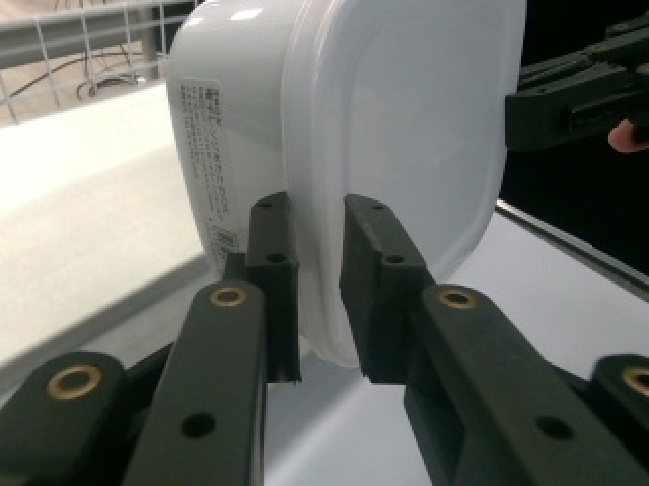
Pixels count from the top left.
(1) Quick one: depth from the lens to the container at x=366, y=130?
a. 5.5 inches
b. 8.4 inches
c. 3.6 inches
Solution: a
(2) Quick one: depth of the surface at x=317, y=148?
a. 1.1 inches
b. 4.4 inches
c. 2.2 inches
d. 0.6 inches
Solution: b
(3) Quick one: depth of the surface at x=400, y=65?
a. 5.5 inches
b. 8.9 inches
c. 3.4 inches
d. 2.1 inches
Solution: a
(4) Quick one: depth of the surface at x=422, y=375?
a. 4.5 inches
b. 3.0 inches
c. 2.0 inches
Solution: b
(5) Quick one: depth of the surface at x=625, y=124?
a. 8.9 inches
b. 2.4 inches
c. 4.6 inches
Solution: a
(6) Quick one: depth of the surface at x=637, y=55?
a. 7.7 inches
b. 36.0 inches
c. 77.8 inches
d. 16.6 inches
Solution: a
